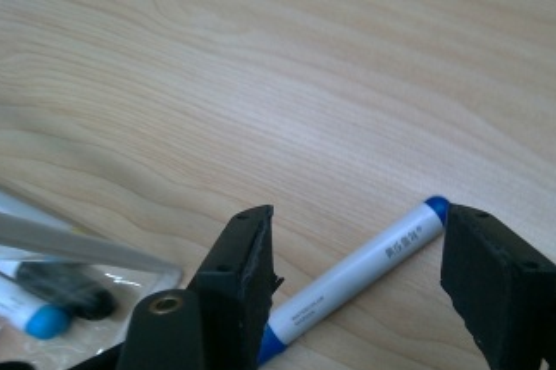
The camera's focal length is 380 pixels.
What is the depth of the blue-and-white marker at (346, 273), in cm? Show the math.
Real size ~ 1.4 cm
Endpoints: (340, 264), (359, 290)
Size in pixels = sqrt((359 - 340)**2 + (290 - 264)**2) = 32 px
Distance from the camera = focal length * real size / size in pixels = 380 * 1.4 / 32 = 16.6 cm
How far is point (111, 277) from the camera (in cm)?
17.7
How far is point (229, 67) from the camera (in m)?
0.21
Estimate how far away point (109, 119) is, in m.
0.21
